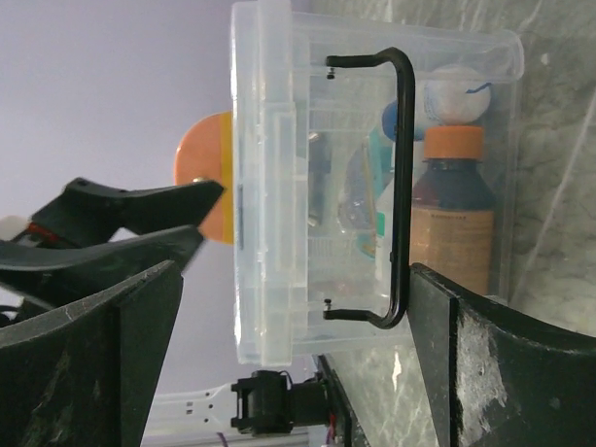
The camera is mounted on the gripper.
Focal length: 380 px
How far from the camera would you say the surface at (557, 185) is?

The distance between the lens and the surface at (557, 185) is 15.8cm.

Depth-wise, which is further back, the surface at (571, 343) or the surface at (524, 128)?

Depth comparison of the surface at (571, 343) and the surface at (524, 128): the farther is the surface at (524, 128).

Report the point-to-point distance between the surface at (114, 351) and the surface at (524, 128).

A straight line from the surface at (114, 351) to the surface at (524, 128) would be 18.9cm long.

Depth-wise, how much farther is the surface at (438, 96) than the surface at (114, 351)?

The surface at (438, 96) is farther from the camera than the surface at (114, 351) by 8.9cm.

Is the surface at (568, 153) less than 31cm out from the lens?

Yes

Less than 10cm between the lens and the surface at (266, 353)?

No

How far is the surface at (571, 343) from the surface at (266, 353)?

Going straight from the surface at (571, 343) to the surface at (266, 353) covers 12.6cm.

